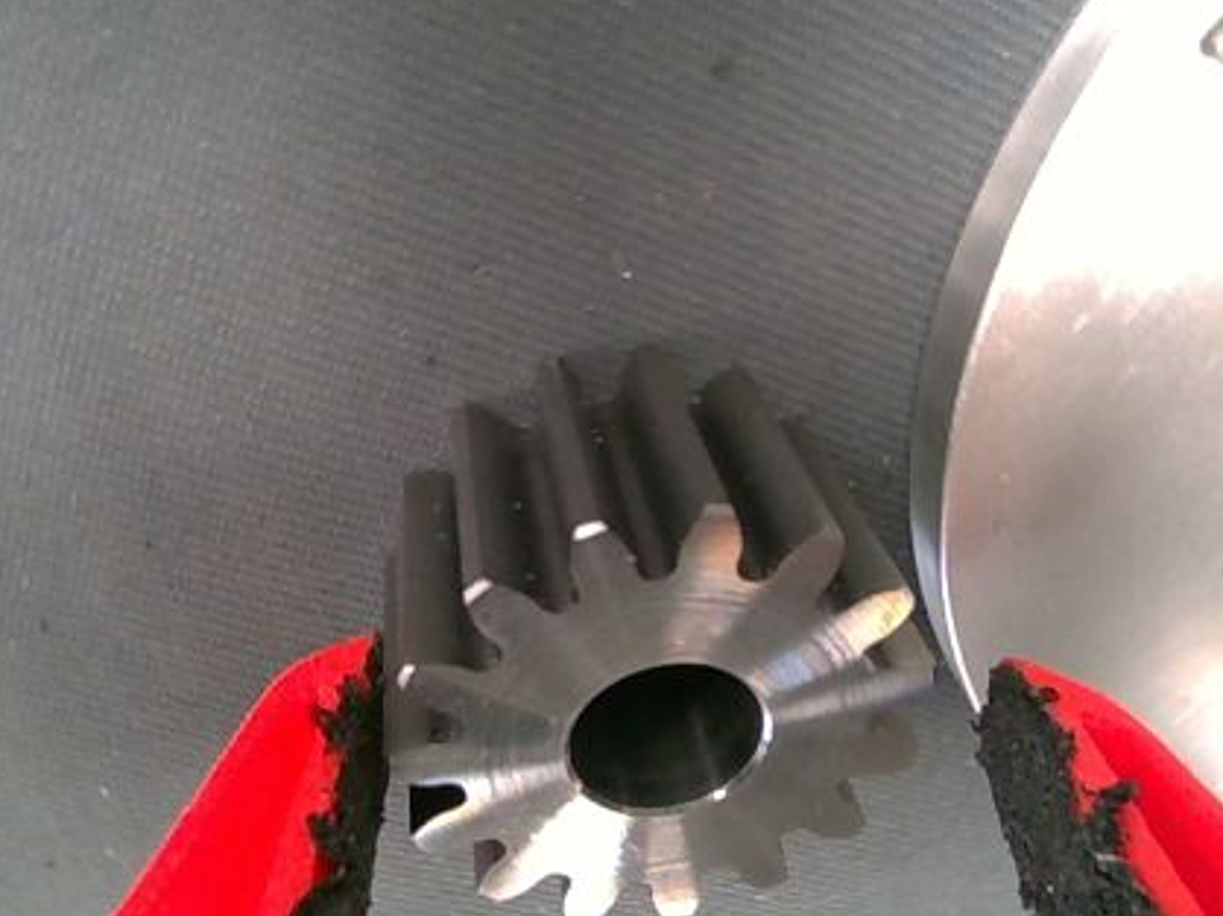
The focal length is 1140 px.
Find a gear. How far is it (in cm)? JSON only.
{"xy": [656, 645], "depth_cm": 8.1}
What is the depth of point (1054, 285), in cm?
9.3
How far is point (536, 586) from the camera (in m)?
0.079
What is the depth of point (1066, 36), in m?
0.089
